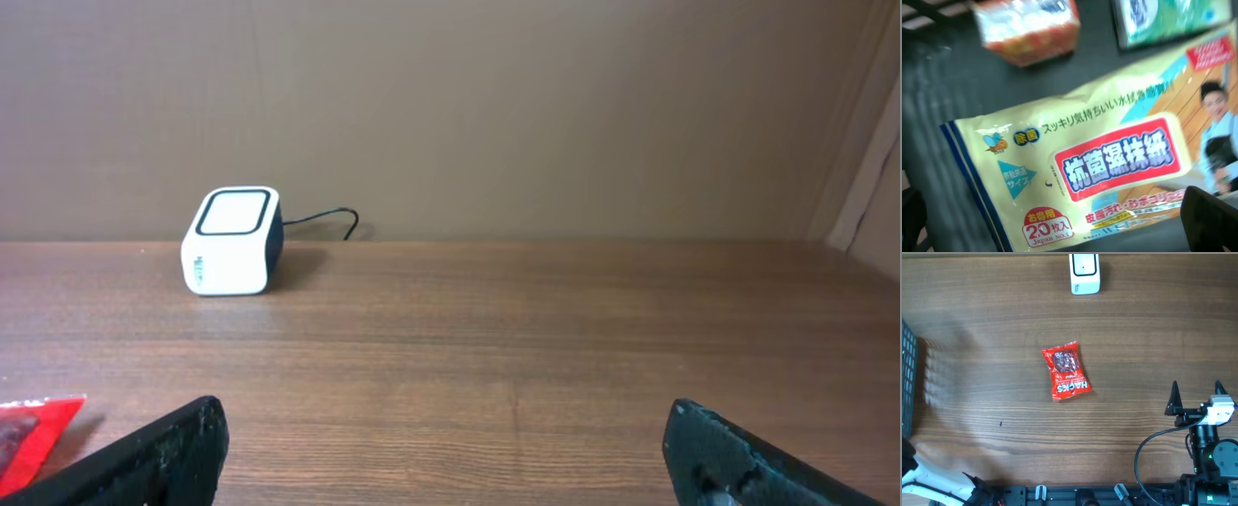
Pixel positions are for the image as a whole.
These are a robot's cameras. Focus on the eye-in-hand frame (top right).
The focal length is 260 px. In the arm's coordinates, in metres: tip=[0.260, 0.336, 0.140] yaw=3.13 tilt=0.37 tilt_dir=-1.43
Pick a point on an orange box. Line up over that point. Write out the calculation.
Orange box: at (1028, 21)
Where the gripper would land: (1060, 145)
Error right in the picture: about -0.017 m
Error up in the picture: about 0.077 m
Picture right, in the arm's axes = (cos(yaw), sin(yaw)) = (cos(3.13), sin(3.13)) = (-1.000, 0.012)
Picture up, in the arm's axes = (-sin(yaw), cos(yaw)) = (-0.012, -1.000)
Move = error right * picture right + error up * picture up = -0.017 * (-1.000, 0.012) + 0.077 * (-0.012, -1.000) = (0.016, -0.077) m
Target = tip + move = (0.260, 0.336) + (0.016, -0.077) = (0.276, 0.259) m
Distance to move = sqrt(0.016^2 + (-0.077)^2) = 0.079 m
Lined up already (within 0.02 m)? 0.079 >= 0.02, so no
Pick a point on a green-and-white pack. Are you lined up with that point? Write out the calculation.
Green-and-white pack: at (1168, 2)
Where the gripper would land: (1060, 145)
Error right in the picture: about 0.077 m
Error up in the picture: about 0.103 m
Picture right, in the arm's axes = (cos(yaw), sin(yaw)) = (cos(3.13), sin(3.13)) = (-1.000, 0.012)
Picture up, in the arm's axes = (-sin(yaw), cos(yaw)) = (-0.012, -1.000)
Move = error right * picture right + error up * picture up = 0.077 * (-1.000, 0.012) + 0.103 * (-0.012, -1.000) = (-0.078, -0.102) m
Target = tip + move = (0.260, 0.336) + (-0.078, -0.102) = (0.182, 0.234) m
Distance to move = sqrt((-0.078)^2 + (-0.102)^2) = 0.128 m
Lined up (within 0.02 m)? 0.128 >= 0.02, so no
